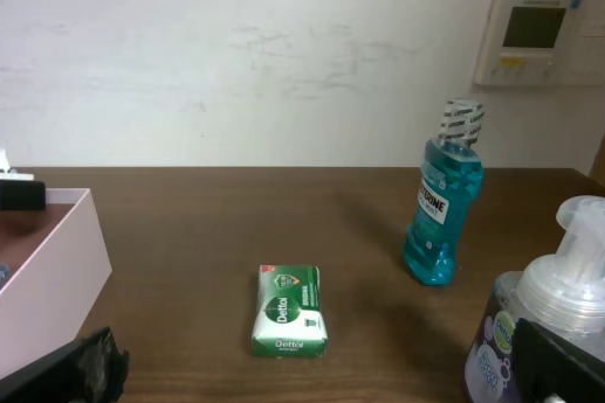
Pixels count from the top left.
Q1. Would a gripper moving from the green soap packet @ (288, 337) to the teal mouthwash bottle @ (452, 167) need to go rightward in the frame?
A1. yes

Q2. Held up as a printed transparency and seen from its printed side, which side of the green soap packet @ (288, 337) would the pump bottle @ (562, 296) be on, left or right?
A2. right

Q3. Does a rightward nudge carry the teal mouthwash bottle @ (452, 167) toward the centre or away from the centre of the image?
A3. away from the centre

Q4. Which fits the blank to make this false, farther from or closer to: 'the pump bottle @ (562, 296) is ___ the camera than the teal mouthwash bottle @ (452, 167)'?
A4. farther from

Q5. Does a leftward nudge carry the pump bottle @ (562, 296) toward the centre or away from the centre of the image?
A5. toward the centre

